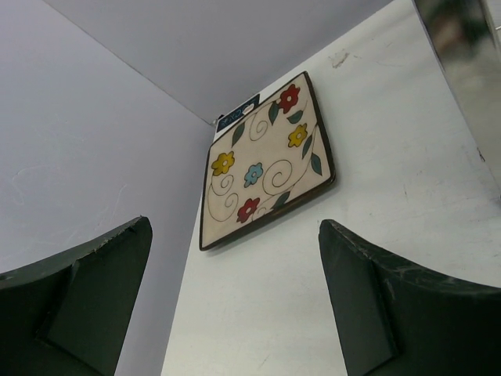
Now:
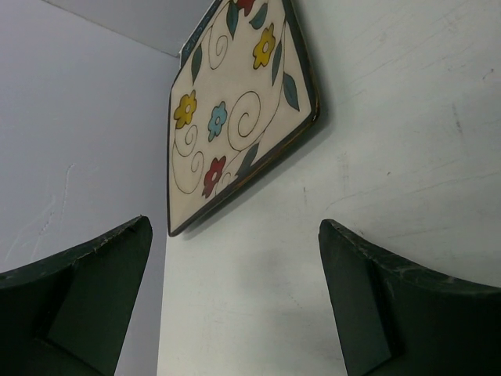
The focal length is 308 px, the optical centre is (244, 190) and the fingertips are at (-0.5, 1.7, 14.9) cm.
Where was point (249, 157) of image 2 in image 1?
[282, 199]
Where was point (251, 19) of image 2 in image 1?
[288, 117]
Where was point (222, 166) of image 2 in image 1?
[256, 204]
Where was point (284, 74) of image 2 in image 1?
[312, 153]
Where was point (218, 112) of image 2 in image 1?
[254, 169]
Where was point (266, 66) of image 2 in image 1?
[298, 146]
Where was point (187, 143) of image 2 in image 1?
[222, 187]
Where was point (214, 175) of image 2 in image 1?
[248, 209]
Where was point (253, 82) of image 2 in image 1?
[287, 154]
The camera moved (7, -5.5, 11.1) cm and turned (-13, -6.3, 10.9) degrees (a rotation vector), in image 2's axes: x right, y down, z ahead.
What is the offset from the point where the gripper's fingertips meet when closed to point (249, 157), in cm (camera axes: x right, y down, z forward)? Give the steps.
In image 1: (282, 199)
Lens distortion: small
Without the rotation = (282, 199) rotated by (13, 6.3, -10.9) degrees = (312, 117)
Disparity in x = 312 − 249 = 63 px
Pixels from centre = 312 − 244 = 68 px
Depth = (focal length × move right − pixels from centre × move ahead) ÷ disparity = (308 × 7 − 68 × 11.1) ÷ 63 = (2156 − 754.8) ÷ 63 = 1401.2 ÷ 63 = 22.2 cm
Right of the camera = (x − centre x) × depth ÷ focal length = (249 − 244) × 22.2 ÷ 308 = 0.4 cm
Down from the camera = (y − centre y) × depth ÷ focal length = (157 − 190) × 22.2 ÷ 308 = -2.4 cm
From the fingertips = (right, down, depth) − fingertips = (0.4, -2.4, 22.2) − (-0.5, 1.7, 14.9) = (0.9, -4.1, 7.3) cm
Between the fingers? no
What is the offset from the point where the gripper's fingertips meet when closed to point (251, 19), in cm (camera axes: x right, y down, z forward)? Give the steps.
In image 1: (288, 117)
Lens distortion: small
Without the rotation = (288, 117) rotated by (13, 6.3, -10.9) degrees = (305, 24)
Disparity in x = 305 − 251 = 54 px
Pixels from centre = 305 − 244 = 61 px
Depth = (focal length × move right − pixels from centre × move ahead) ÷ disparity = (308 × 7 − 61 × 11.1) ÷ 54 = (2156 − 677.1) ÷ 54 = 1478.9 ÷ 54 = 27.4 cm
Right of the camera = (x − centre x) × depth ÷ focal length = (251 − 244) × 27.4 ÷ 308 = 0.6 cm
Down from the camera = (y − centre y) × depth ÷ focal length = (19 − 190) × 27.4 ÷ 308 = -15.2 cm
From the fingertips = (right, down, depth) − fingertips = (0.6, -15.2, 27.4) − (-0.5, 1.7, 14.9) = (1.1, -16.9, 12.5) cm
Between the fingers? no
